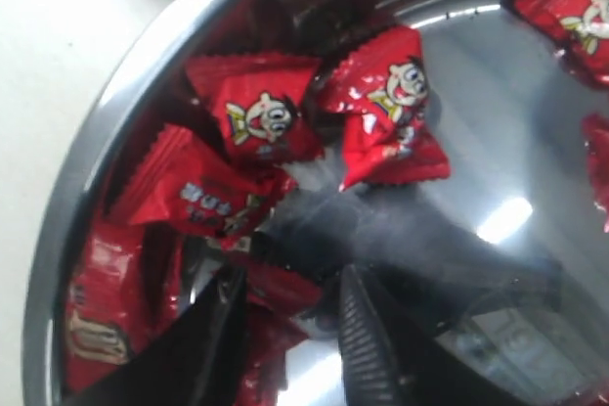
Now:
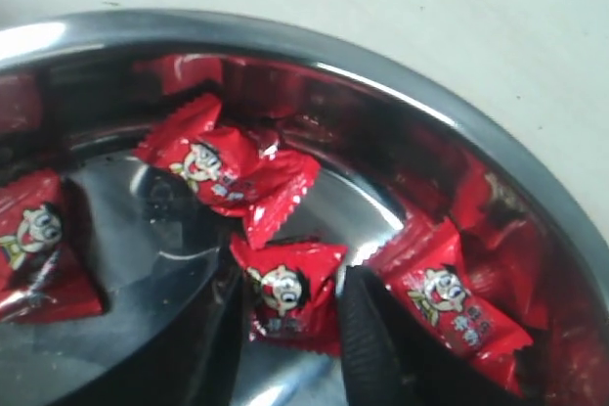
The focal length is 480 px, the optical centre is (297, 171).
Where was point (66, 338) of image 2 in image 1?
[401, 203]
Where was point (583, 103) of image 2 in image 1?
out of view
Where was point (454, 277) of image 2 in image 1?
out of view
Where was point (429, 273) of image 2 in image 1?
out of view
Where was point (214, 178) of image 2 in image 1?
out of view
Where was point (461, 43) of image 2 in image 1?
out of view
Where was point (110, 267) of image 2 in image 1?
[455, 137]
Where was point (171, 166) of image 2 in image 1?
[560, 23]
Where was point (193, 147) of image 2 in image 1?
out of view
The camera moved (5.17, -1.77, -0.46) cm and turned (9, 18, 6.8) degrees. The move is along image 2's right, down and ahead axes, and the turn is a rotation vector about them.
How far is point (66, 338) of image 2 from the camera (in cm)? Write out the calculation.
In image 1: (401, 203)
Lens distortion: small
Corrected for the turn = (401, 203) rotated by (-9, -18, -6.8) degrees = (257, 276)
Disparity in x = 257 - 66 = 191 px
Pixels from centre = 257 - 297 = -40 px
Depth = (focal length * move right - pixels from centre * move ahead) / disparity = (480 * 5.17 - (-40) * (-0.46)) / 191 = (2481.6 - 18.4) / 191 = 2463.2 / 191 = 12.9 cm
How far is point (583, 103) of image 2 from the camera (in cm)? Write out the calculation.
In image 1: out of view, so can't triangulate
Estimated depth ~ 15.6 cm
